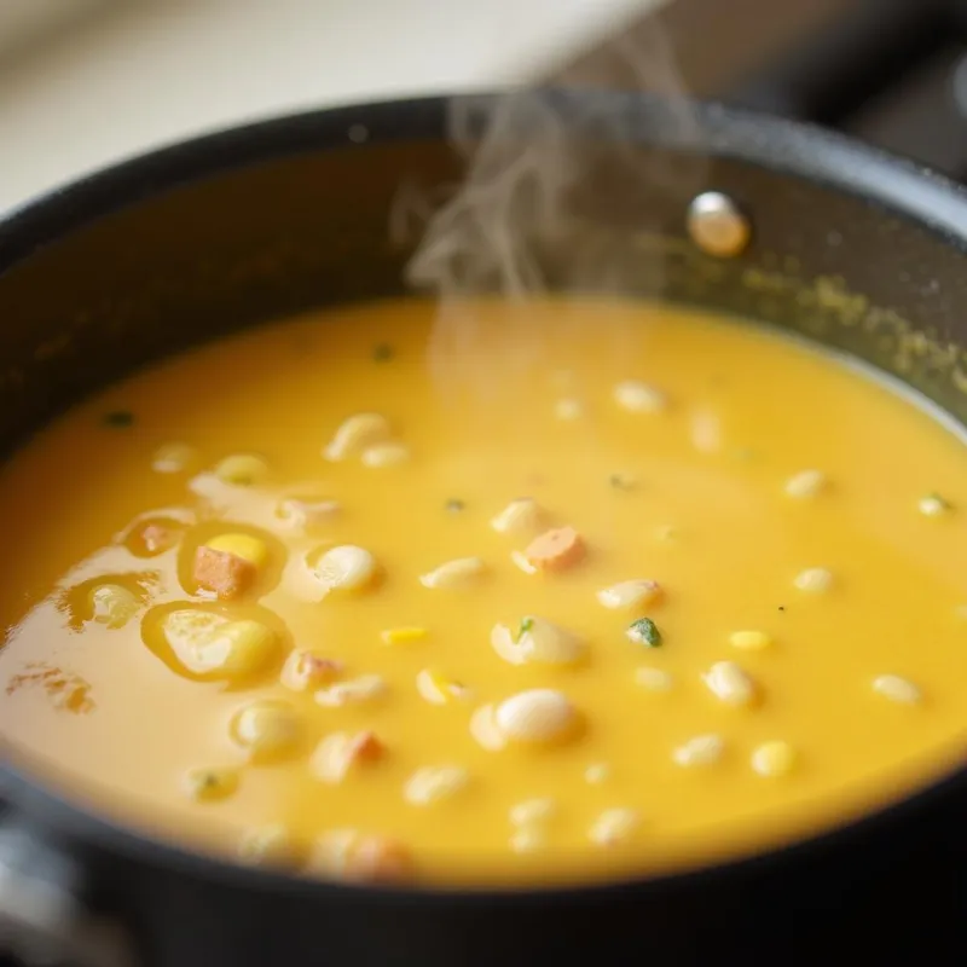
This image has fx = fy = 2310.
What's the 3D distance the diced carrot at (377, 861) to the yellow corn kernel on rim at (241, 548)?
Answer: About 8 cm
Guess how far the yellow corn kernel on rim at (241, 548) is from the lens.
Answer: About 39 cm
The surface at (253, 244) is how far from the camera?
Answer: About 44 cm
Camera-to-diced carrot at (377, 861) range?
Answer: About 33 cm
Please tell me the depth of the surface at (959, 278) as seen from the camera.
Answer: About 40 cm
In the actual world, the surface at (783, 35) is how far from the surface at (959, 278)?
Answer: About 16 cm
